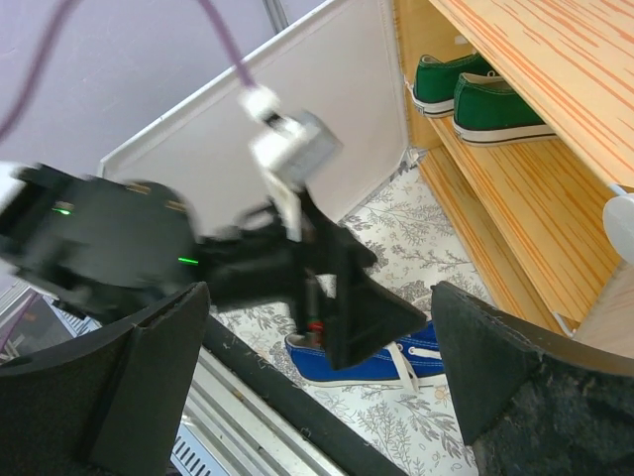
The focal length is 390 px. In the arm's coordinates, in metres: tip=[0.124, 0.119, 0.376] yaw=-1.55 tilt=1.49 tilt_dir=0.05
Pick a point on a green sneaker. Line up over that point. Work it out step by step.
Green sneaker: at (437, 76)
Where the gripper would land: (413, 439)
Error right in the image: about 0.095 m
Error up in the image: about 0.358 m
Image right, in the arm's axes = (cos(yaw), sin(yaw)) = (cos(-1.55), sin(-1.55)) = (0.021, -1.000)
Image up, in the arm's axes = (-sin(yaw), cos(yaw)) = (1.000, 0.021)
Move = error right * image right + error up * image up = 0.095 * (0.021, -1.000) + 0.358 * (1.000, 0.021) = (0.360, -0.087) m
Target = tip + move = (0.124, 0.119) + (0.360, -0.087) = (0.484, 0.032) m
Distance to move = sqrt(0.360^2 + (-0.087)^2) = 0.370 m
Lined up already (within 0.02 m)? 0.370 >= 0.02, so no
